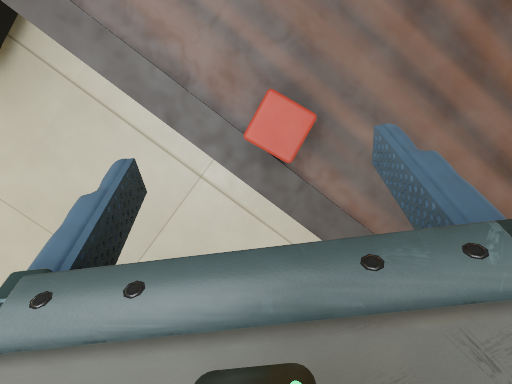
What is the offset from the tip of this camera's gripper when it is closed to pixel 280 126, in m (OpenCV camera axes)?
(0.022, -0.042, 0.136)

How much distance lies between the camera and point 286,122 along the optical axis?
0.299 metres

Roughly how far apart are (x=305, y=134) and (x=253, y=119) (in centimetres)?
4.8

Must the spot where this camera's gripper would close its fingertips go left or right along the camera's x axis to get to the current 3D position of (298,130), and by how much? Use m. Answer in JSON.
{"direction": "right", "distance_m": 0.038}

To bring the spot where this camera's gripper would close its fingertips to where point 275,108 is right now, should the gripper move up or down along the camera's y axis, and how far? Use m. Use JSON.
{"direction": "up", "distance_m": 0.057}

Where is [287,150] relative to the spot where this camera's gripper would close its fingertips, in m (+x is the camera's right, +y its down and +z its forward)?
(0.028, -0.022, 0.139)

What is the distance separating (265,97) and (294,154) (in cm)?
5.6

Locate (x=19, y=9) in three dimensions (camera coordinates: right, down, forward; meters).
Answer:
(-0.227, -0.175, 0.327)

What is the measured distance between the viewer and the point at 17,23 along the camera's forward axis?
3.467 feet

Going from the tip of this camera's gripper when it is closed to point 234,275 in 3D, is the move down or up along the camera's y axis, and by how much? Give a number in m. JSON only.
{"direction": "down", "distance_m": 0.033}

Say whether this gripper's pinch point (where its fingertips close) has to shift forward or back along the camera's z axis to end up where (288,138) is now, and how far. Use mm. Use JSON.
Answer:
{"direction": "forward", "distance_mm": 138}

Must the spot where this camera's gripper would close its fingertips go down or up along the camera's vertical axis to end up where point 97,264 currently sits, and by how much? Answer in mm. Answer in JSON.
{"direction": "down", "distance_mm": 40}

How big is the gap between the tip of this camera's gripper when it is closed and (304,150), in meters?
0.201

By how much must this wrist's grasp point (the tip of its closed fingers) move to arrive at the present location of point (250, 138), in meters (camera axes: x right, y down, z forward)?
(-0.004, -0.032, 0.137)

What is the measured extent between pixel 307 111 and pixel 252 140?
54mm

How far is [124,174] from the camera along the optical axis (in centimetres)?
14.7

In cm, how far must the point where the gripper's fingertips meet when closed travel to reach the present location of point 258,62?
20.7

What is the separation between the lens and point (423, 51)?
1.081ft

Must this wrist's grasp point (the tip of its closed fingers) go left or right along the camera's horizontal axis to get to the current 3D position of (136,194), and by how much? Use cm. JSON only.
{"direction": "left", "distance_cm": 5.4}

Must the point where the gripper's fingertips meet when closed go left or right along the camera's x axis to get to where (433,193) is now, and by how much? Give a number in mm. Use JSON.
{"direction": "right", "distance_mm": 57}
